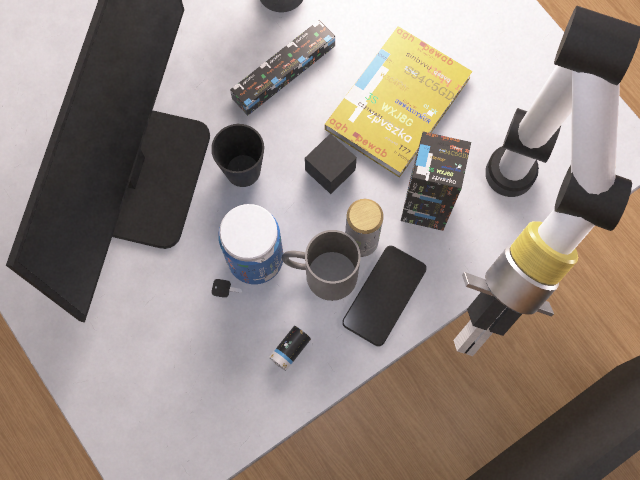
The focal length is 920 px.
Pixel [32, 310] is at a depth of 1.41 meters.
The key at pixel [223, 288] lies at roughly 1.42 meters from the camera.
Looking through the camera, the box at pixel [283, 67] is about 1.48 meters away.
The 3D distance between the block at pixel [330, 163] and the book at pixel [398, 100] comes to 0.17 meters.
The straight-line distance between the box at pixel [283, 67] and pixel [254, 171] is 0.20 meters.
